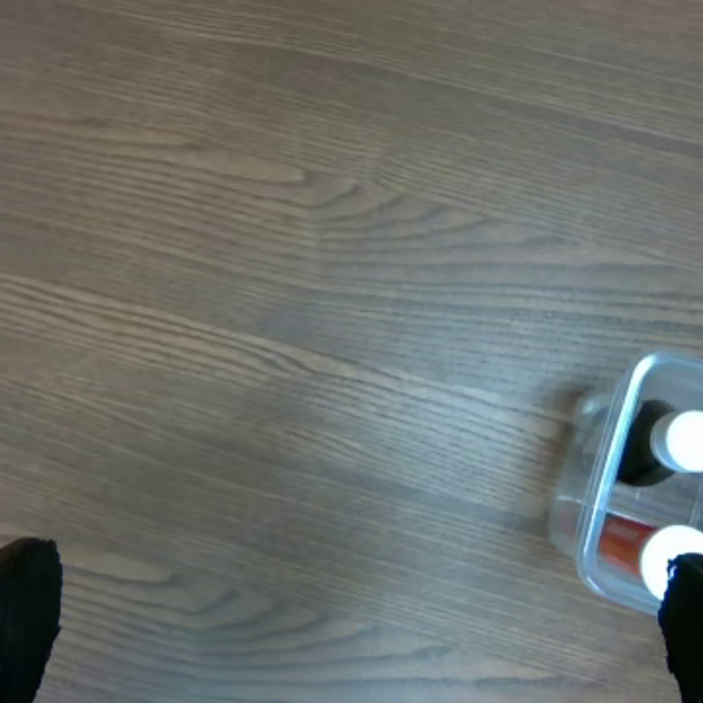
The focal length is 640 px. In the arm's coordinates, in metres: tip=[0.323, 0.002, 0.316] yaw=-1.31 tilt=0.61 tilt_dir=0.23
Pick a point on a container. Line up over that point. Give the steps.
Container: at (680, 496)
Going straight down, the gripper lands at: (344, 478)
Error right in the picture: about 0.223 m
Error up in the picture: about -0.010 m
Picture right, in the arm's axes = (cos(yaw), sin(yaw)) = (cos(-1.31), sin(-1.31)) = (0.258, -0.966)
Picture up, in the arm's axes = (-sin(yaw), cos(yaw)) = (0.966, 0.258)
Move = error right * picture right + error up * picture up = 0.223 * (0.258, -0.966) + (-0.010) * (0.966, 0.258) = (0.048, -0.218) m
New position = tip + move = (0.323, 0.002) + (0.048, -0.218) = (0.371, -0.216) m
Distance to move = sqrt(0.048^2 + (-0.218)^2) = 0.223 m
Lined up before moving (within 0.02 m)? 0.223 >= 0.02, so no
